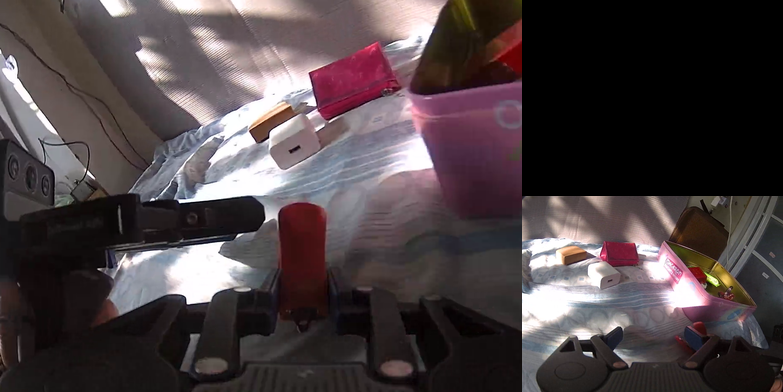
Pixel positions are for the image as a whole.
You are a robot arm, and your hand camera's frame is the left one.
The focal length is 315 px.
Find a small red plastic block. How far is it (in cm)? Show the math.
Pixel: (302, 255)
Edges: (303, 202), (304, 320)
Size in pixels = √((304 − 303)² + (320 − 202)²) = 118 px
Actual size ≈ 4.9 cm
Depth = focal length × actual size / size in pixels = 315 × 4.9 / 118 = 13.1 cm
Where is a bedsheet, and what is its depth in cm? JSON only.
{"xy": [500, 289], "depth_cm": 11.4}
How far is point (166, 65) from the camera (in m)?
0.55
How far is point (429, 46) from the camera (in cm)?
17.9
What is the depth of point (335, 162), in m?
0.27
